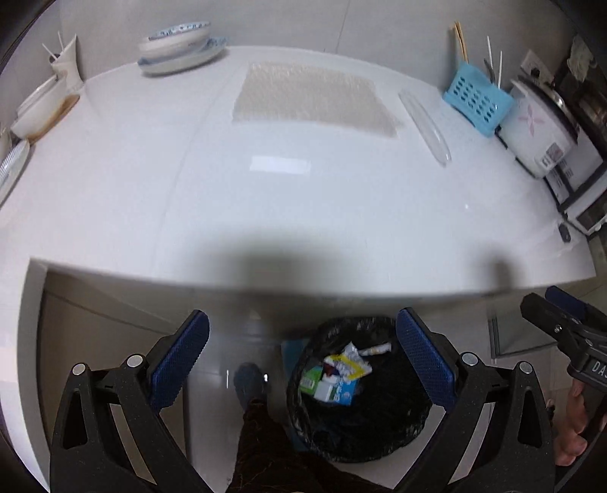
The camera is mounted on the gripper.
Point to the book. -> I'd need a view that shows the book, and this one doesn't.
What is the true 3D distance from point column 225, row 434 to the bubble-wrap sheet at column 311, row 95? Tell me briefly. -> That's roughly 1.146 m.
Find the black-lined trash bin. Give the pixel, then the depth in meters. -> column 402, row 429, 0.307 m
